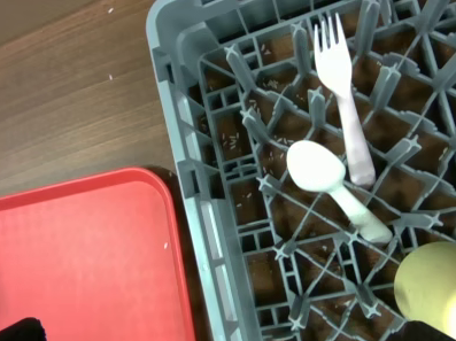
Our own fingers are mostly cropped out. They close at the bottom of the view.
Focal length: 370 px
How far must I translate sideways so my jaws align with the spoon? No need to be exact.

0.06 meters to the right, more or less.

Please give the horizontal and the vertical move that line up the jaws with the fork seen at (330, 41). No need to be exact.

0.08 meters to the right and 0.06 meters up to line up with the fork.

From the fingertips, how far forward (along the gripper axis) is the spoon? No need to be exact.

0.16 meters along the approach axis.

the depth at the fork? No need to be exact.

0.27 meters.

